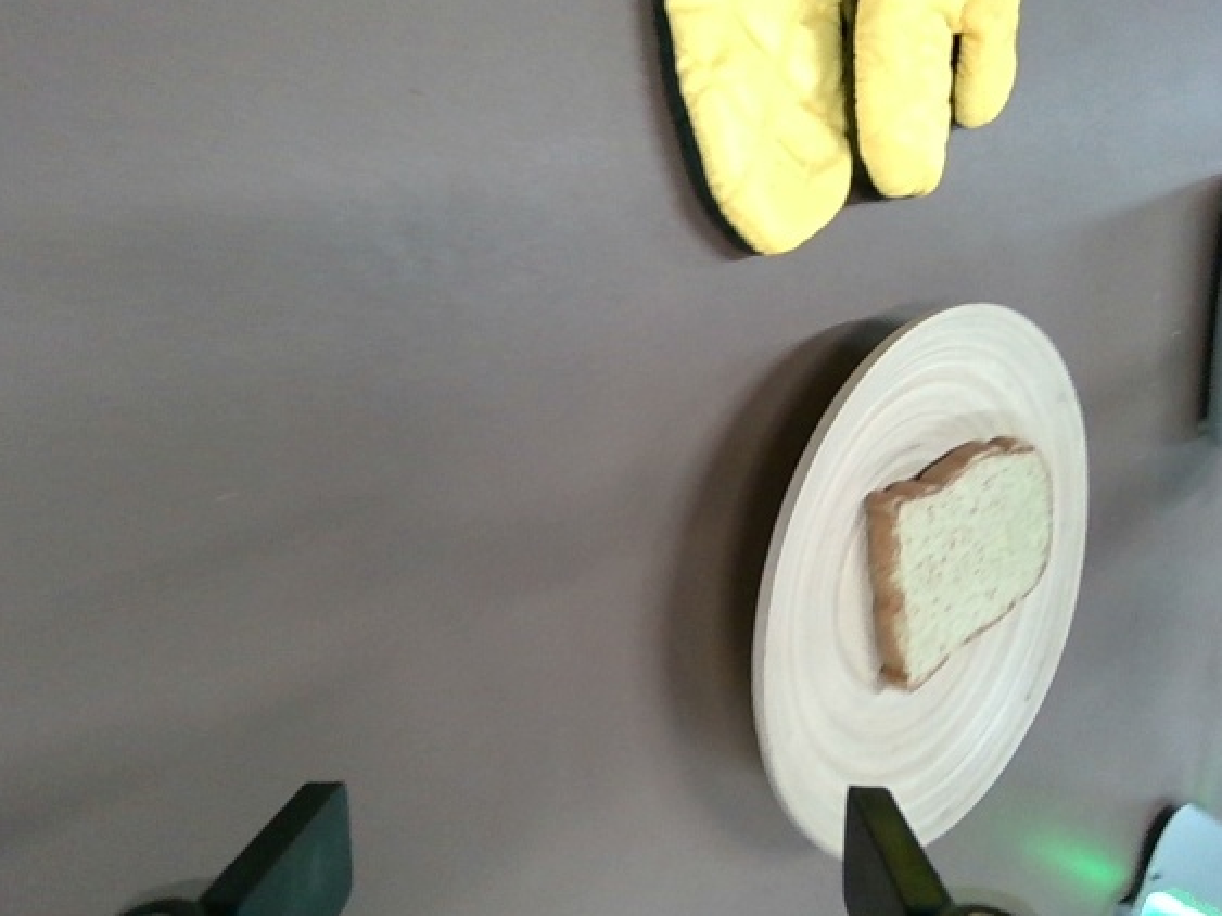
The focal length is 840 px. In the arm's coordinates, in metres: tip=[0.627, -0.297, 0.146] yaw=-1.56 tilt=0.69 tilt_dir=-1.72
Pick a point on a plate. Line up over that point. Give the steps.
Plate: pixel (969, 372)
Spot straight below the gripper: (332, 643)
Error right in the image ≈ 0.330 m
Error up in the image ≈ 0.079 m
Image right, in the arm's axes = (cos(yaw), sin(yaw)) = (cos(-1.56), sin(-1.56)) = (0.011, -1.000)
Image up, in the arm's axes = (-sin(yaw), cos(yaw)) = (1.000, 0.011)
Move = error right × image right + error up × image up = 0.330 × (0.011, -1.000) + 0.079 × (1.000, 0.011) = (0.083, -0.329) m
Goal = tip + move = (0.627, -0.297) + (0.083, -0.329) = (0.710, -0.626) m
Distance to move = √(0.083² + (-0.329)²) = 0.339 m
Lined up already (within 0.02 m)? 0.339 ≥ 0.02, so no
